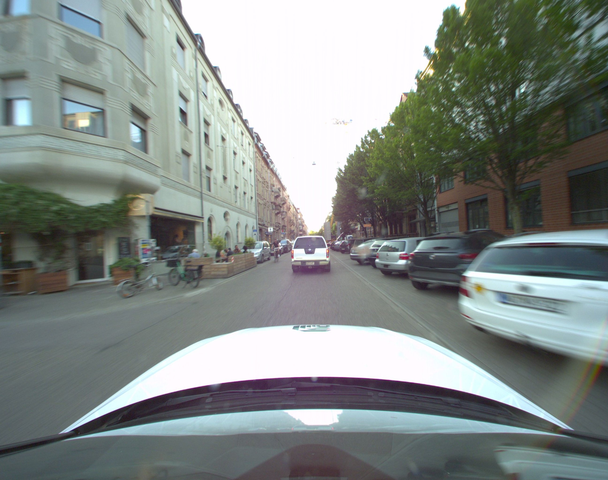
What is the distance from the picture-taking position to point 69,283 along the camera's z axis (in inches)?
315

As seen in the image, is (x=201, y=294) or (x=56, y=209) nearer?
(x=201, y=294)

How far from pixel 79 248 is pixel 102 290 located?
275 cm

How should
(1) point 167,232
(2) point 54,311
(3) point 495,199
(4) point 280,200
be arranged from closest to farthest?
(2) point 54,311, (3) point 495,199, (1) point 167,232, (4) point 280,200

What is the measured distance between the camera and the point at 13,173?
24.6ft

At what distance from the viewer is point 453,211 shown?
2006 centimetres

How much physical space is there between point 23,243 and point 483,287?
13501mm

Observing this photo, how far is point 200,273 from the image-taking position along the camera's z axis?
7.81 metres

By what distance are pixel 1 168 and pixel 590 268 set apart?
45.9ft

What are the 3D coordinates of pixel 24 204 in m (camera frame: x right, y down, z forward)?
(-8.84, -1.06, 7.07)

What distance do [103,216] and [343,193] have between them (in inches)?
864

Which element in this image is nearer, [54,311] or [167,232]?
[54,311]

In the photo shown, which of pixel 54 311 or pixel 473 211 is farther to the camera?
pixel 473 211

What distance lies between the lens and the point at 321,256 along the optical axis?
10138 mm

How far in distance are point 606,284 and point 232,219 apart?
73.5 feet

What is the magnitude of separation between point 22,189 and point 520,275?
499 inches

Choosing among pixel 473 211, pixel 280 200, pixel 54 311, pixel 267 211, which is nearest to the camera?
pixel 54 311

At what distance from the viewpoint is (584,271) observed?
2.22 m

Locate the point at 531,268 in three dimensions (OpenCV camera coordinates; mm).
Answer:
(2511, 326, 2555)

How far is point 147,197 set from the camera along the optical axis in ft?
30.5

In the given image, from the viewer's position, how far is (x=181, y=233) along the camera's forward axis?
19353 millimetres

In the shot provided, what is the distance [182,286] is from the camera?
26.3 ft

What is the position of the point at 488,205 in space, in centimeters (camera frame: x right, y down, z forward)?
(1262, -231, 1593)
